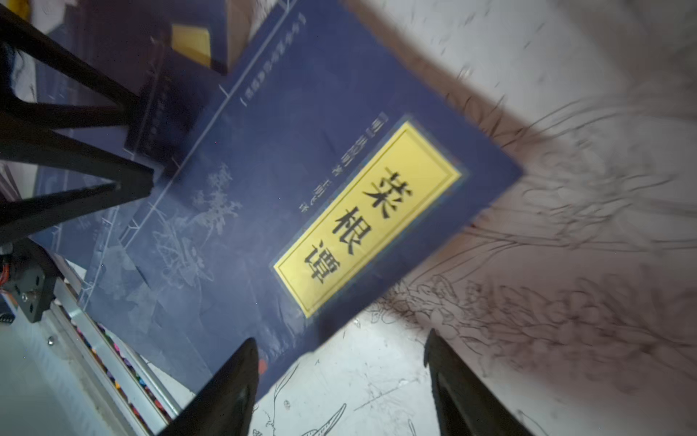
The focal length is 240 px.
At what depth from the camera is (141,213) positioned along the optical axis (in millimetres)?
155

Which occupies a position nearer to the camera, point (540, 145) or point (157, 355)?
point (540, 145)

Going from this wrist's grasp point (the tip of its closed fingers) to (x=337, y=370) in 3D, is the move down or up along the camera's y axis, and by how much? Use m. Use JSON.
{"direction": "down", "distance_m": 0.037}

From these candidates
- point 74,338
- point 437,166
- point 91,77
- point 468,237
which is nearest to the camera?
point 437,166

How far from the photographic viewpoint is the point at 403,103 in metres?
0.099

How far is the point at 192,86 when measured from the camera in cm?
14.5

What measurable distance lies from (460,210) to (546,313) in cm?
6.3

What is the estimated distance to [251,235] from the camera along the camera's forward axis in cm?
13.0

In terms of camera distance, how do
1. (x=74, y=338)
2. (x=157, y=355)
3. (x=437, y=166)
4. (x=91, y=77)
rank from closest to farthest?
(x=437, y=166)
(x=91, y=77)
(x=157, y=355)
(x=74, y=338)

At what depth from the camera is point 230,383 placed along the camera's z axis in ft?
0.237

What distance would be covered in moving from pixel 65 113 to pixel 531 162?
0.251 metres

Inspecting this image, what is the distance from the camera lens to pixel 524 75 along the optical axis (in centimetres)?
10.6

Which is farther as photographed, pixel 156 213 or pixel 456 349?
pixel 156 213

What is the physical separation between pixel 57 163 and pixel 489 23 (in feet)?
0.616

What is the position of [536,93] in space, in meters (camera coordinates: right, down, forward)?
(0.083, -0.047, 0.105)

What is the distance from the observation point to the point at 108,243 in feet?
0.555

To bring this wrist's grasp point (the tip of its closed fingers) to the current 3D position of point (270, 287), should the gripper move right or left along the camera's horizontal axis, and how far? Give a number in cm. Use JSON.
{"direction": "left", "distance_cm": 3.6}

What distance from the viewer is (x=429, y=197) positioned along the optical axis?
0.096 m

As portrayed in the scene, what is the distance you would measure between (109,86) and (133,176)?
74 millimetres

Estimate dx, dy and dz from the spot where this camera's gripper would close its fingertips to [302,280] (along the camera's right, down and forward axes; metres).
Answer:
(-0.018, -0.019, 0.025)

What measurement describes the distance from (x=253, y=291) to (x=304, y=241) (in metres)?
0.041

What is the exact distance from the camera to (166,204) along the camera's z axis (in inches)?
5.79

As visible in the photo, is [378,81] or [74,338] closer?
[378,81]

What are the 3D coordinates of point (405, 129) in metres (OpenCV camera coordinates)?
(0.025, -0.031, 0.099)

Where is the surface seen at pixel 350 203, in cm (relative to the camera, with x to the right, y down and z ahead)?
(0.4, -0.4, 10.9)

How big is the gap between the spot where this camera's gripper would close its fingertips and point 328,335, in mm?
22

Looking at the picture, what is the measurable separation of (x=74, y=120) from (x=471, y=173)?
22.0cm
